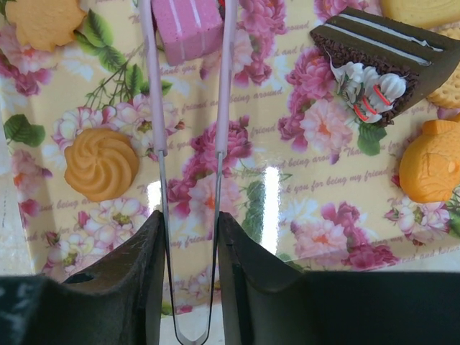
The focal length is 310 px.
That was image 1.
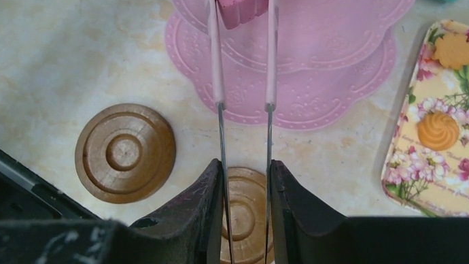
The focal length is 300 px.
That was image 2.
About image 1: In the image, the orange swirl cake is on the left.
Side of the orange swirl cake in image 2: right.
